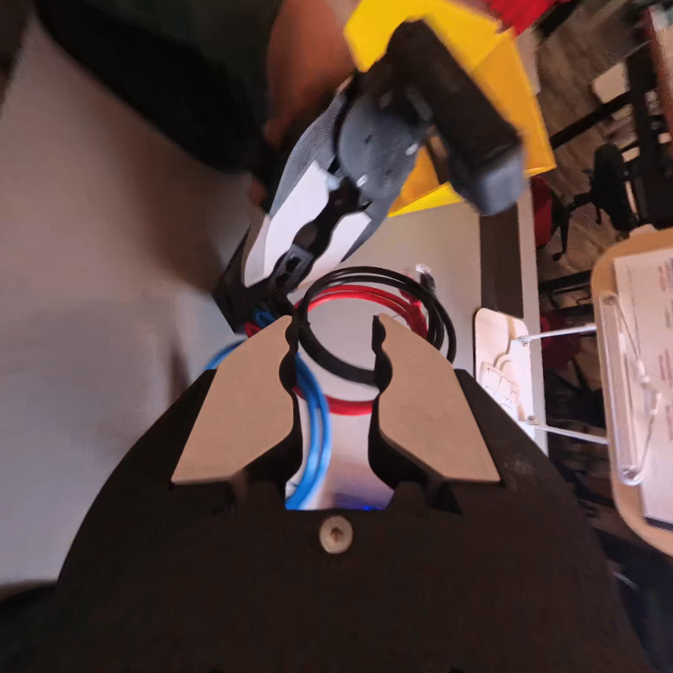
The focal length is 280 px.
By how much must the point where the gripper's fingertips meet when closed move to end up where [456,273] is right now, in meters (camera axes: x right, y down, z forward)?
(0.189, -0.090, 0.300)

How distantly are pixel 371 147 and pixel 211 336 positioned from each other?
189 mm

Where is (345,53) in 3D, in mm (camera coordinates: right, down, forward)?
(5, -168, 167)

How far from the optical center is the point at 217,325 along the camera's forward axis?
25.1cm

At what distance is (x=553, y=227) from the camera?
2.21 m

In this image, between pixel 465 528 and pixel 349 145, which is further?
pixel 349 145

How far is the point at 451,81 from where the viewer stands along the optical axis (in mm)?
133

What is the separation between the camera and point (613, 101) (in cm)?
168.6

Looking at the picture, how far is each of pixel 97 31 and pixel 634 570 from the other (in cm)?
242.7

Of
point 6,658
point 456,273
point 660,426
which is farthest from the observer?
point 456,273

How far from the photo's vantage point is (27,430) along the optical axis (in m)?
0.18

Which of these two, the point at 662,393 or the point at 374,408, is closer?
the point at 374,408

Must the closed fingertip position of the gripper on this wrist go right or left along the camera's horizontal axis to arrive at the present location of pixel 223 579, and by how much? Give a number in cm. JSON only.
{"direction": "left", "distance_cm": 1.7}

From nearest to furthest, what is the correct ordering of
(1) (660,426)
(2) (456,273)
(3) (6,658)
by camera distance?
(3) (6,658), (1) (660,426), (2) (456,273)

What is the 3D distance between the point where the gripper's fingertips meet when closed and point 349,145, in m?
0.10

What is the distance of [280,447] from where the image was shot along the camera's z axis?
6.9cm

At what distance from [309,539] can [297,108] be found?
0.21 meters

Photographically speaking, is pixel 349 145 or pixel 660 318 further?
pixel 660 318

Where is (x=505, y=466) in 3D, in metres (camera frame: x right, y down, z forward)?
(0.039, 0.030, 0.064)

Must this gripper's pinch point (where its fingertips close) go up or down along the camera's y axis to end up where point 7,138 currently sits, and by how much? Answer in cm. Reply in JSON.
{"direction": "up", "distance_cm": 12.8}

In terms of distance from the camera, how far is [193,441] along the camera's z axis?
0.230 feet

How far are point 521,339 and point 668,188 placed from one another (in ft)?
4.99

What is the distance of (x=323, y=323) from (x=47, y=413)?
224mm

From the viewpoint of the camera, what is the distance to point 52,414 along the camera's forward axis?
7.42 inches

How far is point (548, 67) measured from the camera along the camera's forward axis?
296.7 cm

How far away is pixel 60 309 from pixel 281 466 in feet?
0.74

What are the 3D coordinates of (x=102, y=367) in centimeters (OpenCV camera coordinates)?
(-17.0, 2.3, 20.5)
